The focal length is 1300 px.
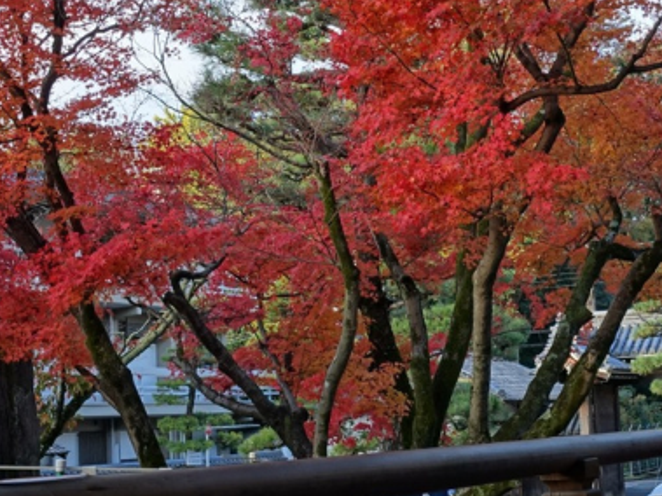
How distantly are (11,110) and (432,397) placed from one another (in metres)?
3.50

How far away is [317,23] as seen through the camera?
12.0 m

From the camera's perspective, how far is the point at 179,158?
9006 millimetres

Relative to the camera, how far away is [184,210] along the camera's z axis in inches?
346

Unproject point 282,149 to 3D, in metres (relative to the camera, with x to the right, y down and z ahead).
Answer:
(-0.39, -0.81, 10.59)

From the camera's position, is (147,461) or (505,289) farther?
(505,289)

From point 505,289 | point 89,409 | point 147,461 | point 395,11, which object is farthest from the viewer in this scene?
point 89,409

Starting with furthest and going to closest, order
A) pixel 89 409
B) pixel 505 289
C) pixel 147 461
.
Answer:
pixel 89 409 → pixel 505 289 → pixel 147 461

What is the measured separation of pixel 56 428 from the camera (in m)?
11.4

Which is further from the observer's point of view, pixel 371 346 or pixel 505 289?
pixel 505 289

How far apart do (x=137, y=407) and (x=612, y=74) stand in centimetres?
398

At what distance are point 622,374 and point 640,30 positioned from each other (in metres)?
12.8

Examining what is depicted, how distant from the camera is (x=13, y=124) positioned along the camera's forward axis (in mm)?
7973

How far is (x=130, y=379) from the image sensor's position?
9143 mm

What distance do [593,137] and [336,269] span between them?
217 cm

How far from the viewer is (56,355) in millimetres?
8731

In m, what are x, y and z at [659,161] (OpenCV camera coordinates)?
(2.37, -0.62, 9.20)

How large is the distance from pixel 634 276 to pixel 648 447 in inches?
199

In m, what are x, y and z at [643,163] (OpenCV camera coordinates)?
(2.24, -0.61, 9.12)

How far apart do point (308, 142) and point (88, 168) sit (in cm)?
195

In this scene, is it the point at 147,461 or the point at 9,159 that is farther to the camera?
the point at 147,461

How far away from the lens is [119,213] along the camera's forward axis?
8.50 m

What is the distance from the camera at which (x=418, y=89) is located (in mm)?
8167
